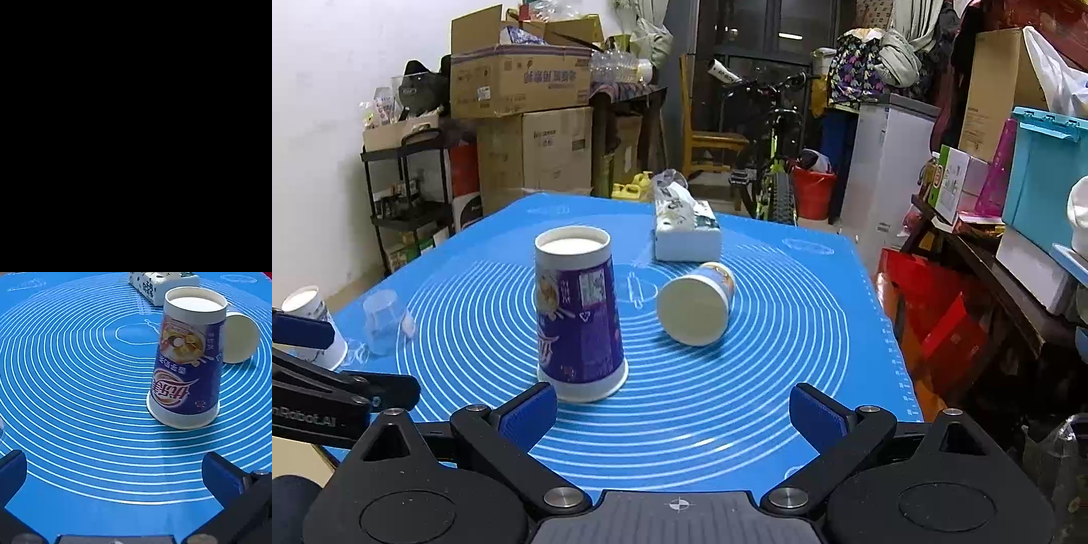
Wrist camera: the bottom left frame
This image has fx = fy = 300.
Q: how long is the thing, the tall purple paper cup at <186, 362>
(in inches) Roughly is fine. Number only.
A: 5
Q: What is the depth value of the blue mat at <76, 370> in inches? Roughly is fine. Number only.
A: 15
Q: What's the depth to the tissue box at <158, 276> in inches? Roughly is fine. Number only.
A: 19
